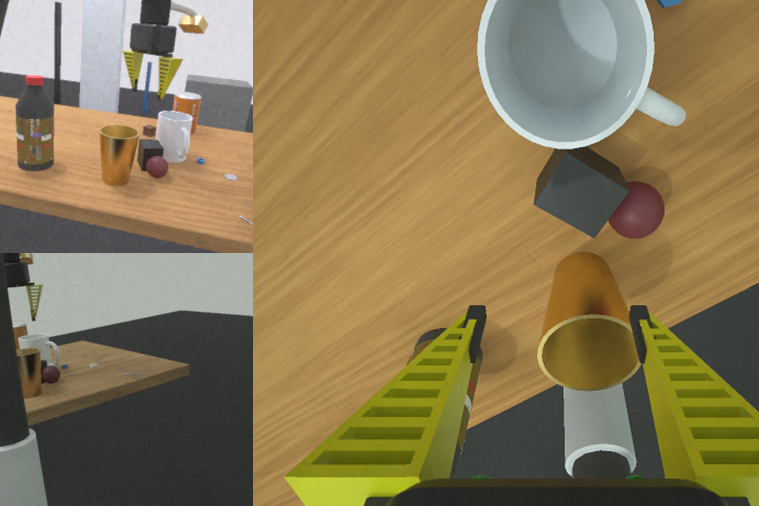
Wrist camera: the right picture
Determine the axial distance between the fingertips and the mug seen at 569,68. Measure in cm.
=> 14.6
